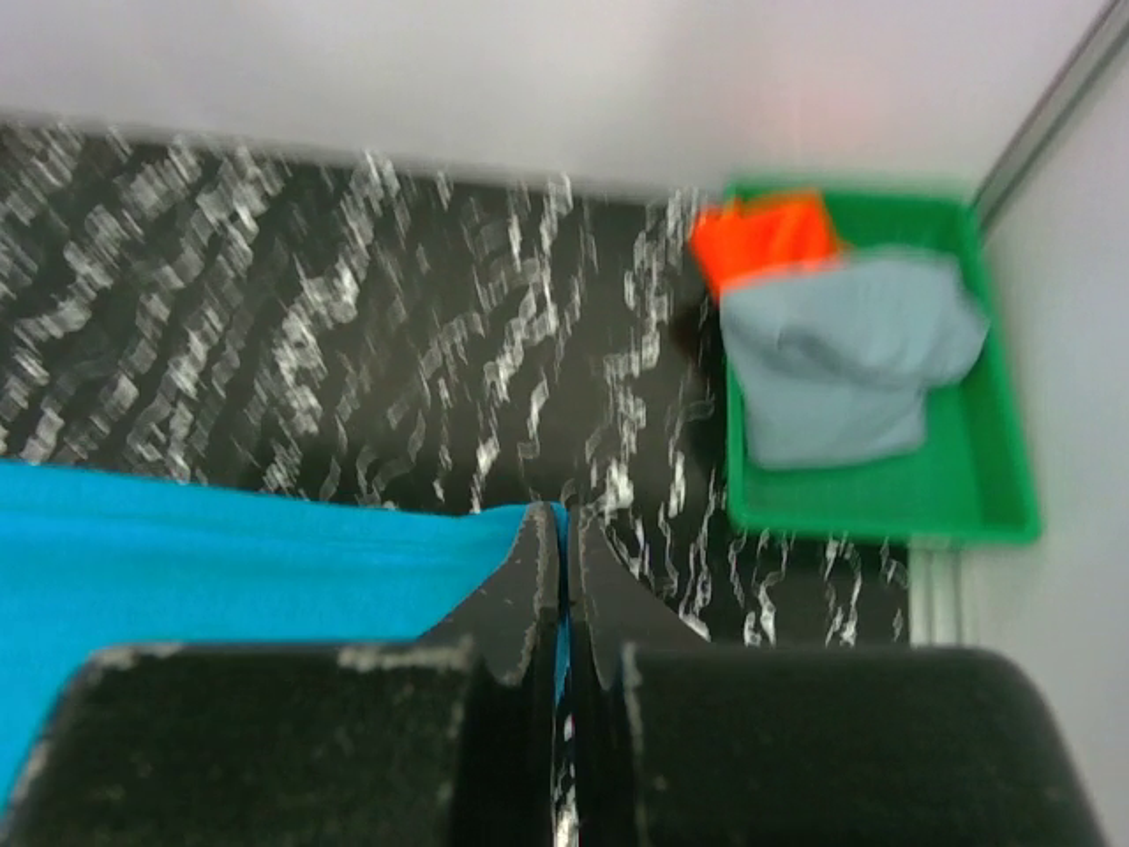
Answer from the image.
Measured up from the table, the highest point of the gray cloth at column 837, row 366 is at 14 cm.
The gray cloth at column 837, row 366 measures 23 cm across.
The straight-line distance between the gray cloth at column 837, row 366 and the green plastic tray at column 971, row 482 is 17 cm.
